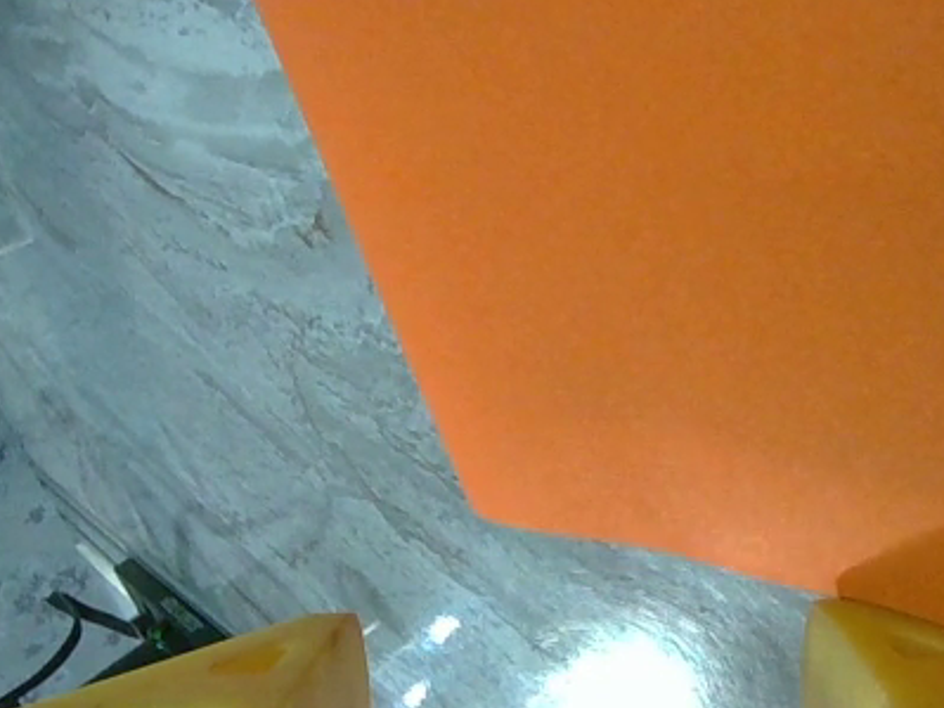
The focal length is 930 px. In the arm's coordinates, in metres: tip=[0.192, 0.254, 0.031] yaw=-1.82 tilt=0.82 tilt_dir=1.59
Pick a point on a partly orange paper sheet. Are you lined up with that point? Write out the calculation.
Partly orange paper sheet: at (812, 110)
Where the gripper would land if lowered straight down: (696, 552)
Offset right in the image ~ 0.008 m
Offset up in the image ~ 0.056 m
Image right, in the arm's axes = (cos(yaw), sin(yaw)) = (cos(-1.82), sin(-1.82)) = (-0.247, -0.969)
Image up, in the arm's axes = (-sin(yaw), cos(yaw)) = (0.969, -0.247)
Move = offset right * image right + offset up * image up = 0.008 * (-0.247, -0.969) + 0.056 * (0.969, -0.247) = (0.052, -0.022) m
New position = tip + move = (0.192, 0.254) + (0.052, -0.022) = (0.244, 0.232) m
Distance to move = sqrt(0.052**2 + (-0.022)**2) = 0.056 m
Lined up (within 0.02 m)? 0.056 >= 0.02, so no
